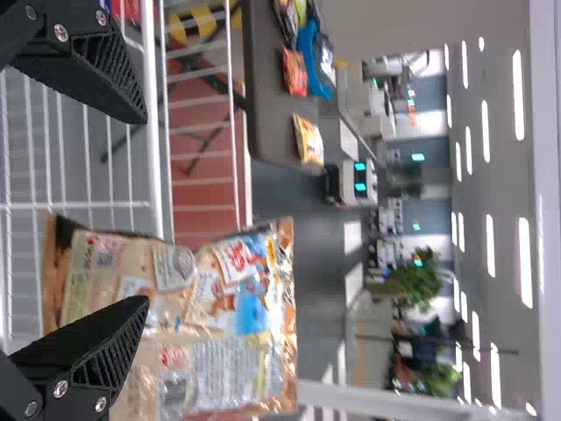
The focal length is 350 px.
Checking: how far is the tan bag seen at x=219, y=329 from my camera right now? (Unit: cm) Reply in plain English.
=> The distance from the camera to the tan bag seen at x=219, y=329 is 25.7 cm.
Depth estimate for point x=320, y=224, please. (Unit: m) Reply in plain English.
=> The distance from the camera to point x=320, y=224 is 4.605 m.
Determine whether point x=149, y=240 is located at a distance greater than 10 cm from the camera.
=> Yes
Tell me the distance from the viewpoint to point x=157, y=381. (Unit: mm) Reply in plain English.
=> Looking through the camera, point x=157, y=381 is about 236 mm away.
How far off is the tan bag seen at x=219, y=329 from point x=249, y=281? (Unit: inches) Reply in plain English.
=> Taking depth into account, point x=249, y=281 and the tan bag seen at x=219, y=329 are 1.6 in apart.
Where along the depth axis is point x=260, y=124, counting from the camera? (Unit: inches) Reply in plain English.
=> Along the camera's viewing axis, point x=260, y=124 is 41.9 in out.
